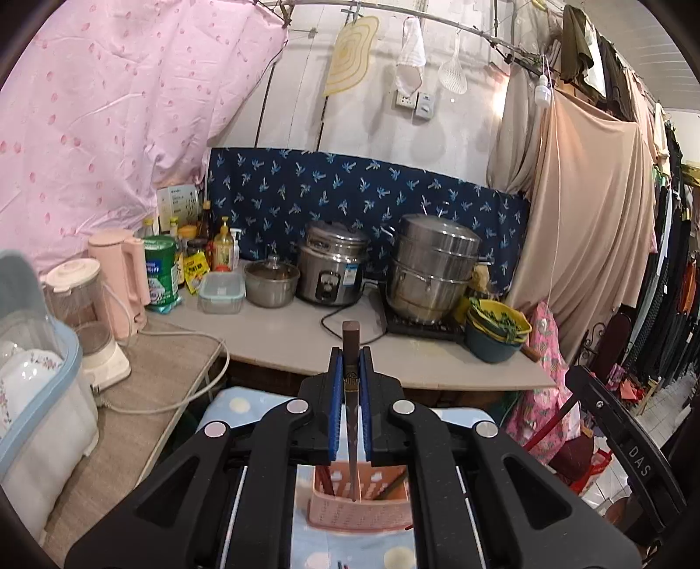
[INFO] point (219, 213) depth value: 1069 mm
[INFO] point (172, 276) vs point (325, 224) farther: Point (325, 224)
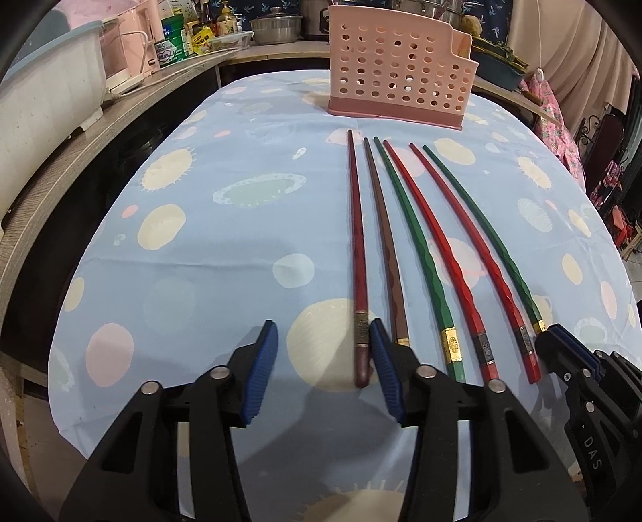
[INFO] point (320, 435) depth value: 95 mm
[INFO] point (191, 430) vs point (456, 137) farther: Point (456, 137)
